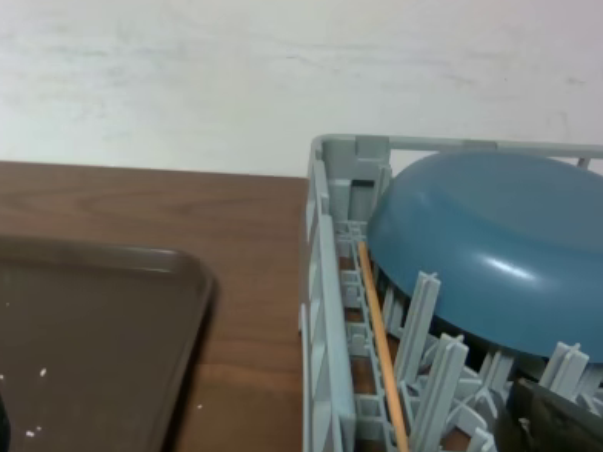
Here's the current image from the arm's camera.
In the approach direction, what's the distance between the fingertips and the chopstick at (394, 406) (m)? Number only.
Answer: 0.149
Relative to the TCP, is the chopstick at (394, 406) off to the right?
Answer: Yes
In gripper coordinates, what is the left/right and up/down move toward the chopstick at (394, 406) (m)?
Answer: 0.084 to the right; 0.131 down
